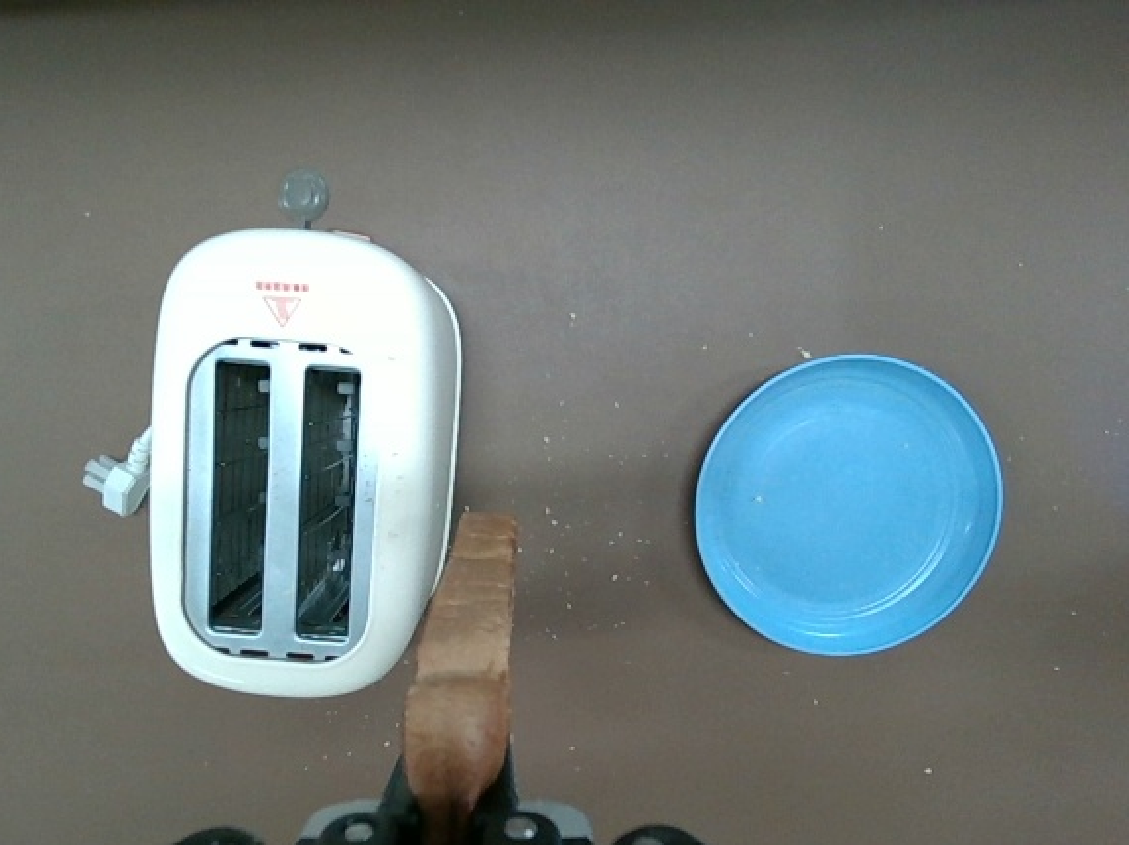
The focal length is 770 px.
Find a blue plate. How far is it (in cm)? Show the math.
Pixel: (850, 487)
Edge pixels: (696, 505), (1001, 505)
Span in pixels = 1001 - 696 = 305 px
Real span ~ 19.8 cm
Distance = focal length * real span / span in pixels = 770 * 19.8 / 305 = 50.0 cm
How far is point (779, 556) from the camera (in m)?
0.512
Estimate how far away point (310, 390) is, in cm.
35.0
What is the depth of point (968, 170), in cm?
48.5
